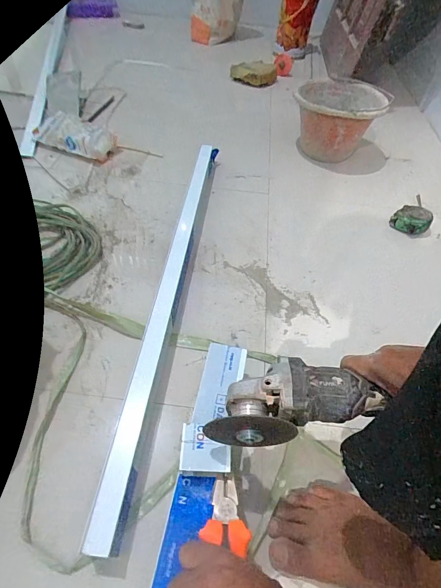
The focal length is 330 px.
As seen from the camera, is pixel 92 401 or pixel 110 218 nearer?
pixel 92 401

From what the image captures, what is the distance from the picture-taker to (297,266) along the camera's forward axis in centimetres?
74.6

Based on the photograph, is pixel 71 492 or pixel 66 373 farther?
pixel 66 373

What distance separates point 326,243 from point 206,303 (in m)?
0.359

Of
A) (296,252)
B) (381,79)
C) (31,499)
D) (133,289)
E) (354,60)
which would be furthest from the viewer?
(381,79)

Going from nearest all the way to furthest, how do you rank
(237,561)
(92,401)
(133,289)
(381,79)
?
(237,561) → (92,401) → (133,289) → (381,79)

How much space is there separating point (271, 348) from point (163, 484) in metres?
0.282

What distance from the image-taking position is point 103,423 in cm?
51.1

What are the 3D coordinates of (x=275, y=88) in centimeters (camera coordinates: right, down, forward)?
(21.2, -79.3, 128.6)

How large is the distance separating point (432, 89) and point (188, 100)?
2.984ft

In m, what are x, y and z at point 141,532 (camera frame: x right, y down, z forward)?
(-0.102, 0.309, 0.431)

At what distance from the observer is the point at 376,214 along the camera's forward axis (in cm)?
88.8

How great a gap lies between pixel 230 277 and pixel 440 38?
1157mm

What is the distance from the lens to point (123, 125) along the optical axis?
1.333 meters

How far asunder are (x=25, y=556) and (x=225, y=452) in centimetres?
27.1

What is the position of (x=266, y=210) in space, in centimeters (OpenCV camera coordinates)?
(12.0, -21.5, 86.1)

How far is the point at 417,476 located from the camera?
257 mm

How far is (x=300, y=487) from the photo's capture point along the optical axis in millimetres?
476

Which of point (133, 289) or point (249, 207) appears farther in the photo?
point (249, 207)

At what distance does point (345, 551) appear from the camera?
0.402 meters

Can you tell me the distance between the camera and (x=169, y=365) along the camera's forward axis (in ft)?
1.871

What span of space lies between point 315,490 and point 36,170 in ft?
3.066

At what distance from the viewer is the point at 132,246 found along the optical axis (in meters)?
0.745
